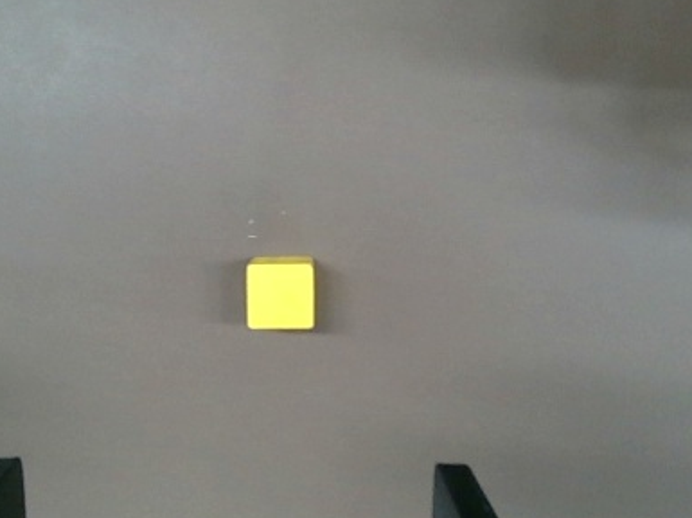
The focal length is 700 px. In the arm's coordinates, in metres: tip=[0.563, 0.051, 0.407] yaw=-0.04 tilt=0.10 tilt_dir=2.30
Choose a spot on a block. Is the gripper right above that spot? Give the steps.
Block: at (281, 295)
Where the gripper would land: (295, 286)
Error right in the image ≈ -0.011 m
Error up in the image ≈ -0.007 m
Image right, in the arm's axes = (cos(yaw), sin(yaw)) = (cos(-0.04), sin(-0.04)) = (0.999, -0.040)
Image up, in the arm's axes = (-sin(yaw), cos(yaw)) = (0.040, 0.999)
Move = error right × image right + error up × image up = -0.011 × (0.999, -0.040) + (-0.007) × (0.040, 0.999) = (-0.011, -0.007) m
Goal = tip + move = (0.563, 0.051) + (-0.011, -0.007) = (0.552, 0.044) m
Length of the move = √((-0.011)² + (-0.007)²) = 0.013 m
Lined up (within 0.02 m)? 0.013 < 0.02, so yes
